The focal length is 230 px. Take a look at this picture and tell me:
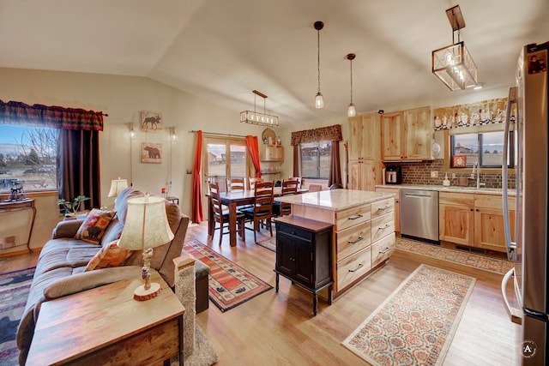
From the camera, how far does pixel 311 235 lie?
2.07 metres

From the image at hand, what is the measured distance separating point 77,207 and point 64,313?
11.9ft

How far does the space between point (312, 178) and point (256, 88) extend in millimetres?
2827

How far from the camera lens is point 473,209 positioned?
3.38 meters

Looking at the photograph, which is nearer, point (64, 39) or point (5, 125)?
point (64, 39)

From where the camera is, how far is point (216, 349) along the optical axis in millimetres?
1710

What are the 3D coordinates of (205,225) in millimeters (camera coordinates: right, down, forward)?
(-1565, 953, 5289)

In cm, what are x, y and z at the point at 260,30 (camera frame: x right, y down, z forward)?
(-18, -189, 289)

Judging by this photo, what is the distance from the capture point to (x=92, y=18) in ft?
8.49

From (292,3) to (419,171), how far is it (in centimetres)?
361

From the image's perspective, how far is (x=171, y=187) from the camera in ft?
16.9

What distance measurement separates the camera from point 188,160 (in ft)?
17.6

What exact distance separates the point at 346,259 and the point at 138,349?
1793 mm

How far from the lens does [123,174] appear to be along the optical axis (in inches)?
179

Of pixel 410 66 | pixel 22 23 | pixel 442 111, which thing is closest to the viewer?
pixel 22 23

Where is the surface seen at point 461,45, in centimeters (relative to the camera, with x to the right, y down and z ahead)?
(164, -120, 205)

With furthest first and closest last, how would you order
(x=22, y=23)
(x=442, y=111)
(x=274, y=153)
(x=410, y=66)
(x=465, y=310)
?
(x=274, y=153) > (x=442, y=111) > (x=410, y=66) > (x=22, y=23) > (x=465, y=310)

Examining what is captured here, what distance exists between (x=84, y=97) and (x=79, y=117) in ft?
1.35

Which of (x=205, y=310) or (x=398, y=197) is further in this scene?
(x=398, y=197)

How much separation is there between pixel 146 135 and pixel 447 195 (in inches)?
218

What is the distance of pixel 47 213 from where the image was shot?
389 centimetres

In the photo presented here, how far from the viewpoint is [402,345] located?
173cm

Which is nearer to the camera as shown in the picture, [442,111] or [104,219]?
[104,219]
